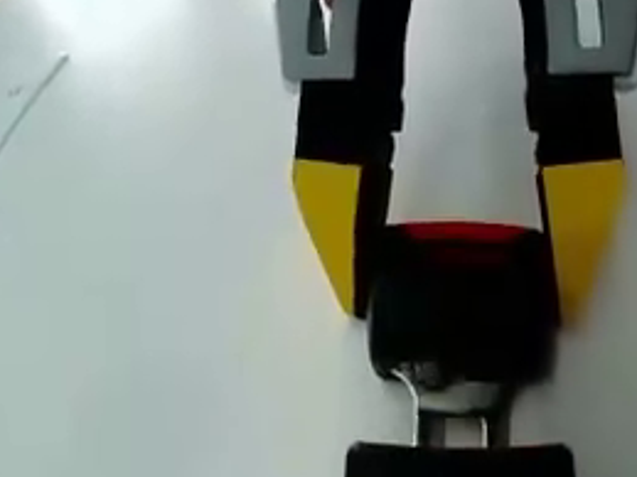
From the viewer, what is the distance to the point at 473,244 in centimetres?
14.1

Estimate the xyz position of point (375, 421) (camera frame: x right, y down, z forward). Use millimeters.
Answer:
(15, 50, 136)

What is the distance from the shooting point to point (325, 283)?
0.169m

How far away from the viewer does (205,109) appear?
252 mm

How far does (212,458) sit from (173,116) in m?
0.175

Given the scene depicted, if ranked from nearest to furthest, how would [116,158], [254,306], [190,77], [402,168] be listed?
[254,306] < [402,168] < [116,158] < [190,77]

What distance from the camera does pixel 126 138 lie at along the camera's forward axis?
25.6cm

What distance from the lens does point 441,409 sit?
13.2 centimetres

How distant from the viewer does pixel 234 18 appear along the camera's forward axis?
319 millimetres

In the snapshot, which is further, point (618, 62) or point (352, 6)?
point (352, 6)

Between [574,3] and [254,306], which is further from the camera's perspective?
[254,306]

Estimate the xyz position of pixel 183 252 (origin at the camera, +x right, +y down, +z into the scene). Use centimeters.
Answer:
(-5.2, 0.4, 19.4)

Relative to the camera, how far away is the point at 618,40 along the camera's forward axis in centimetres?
11.0

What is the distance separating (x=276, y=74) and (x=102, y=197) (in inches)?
4.06

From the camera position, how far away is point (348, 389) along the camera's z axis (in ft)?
0.474

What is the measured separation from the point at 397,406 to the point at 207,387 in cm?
6.0

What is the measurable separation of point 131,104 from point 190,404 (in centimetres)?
18.9

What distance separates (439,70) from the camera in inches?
9.25

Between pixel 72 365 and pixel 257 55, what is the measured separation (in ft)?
0.604

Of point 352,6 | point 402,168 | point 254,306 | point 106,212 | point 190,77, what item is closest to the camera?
point 352,6

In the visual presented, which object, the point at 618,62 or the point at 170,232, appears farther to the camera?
the point at 170,232

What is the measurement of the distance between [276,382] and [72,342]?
0.088 meters

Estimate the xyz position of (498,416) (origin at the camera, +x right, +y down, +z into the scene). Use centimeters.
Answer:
(4.8, 4.8, 12.9)
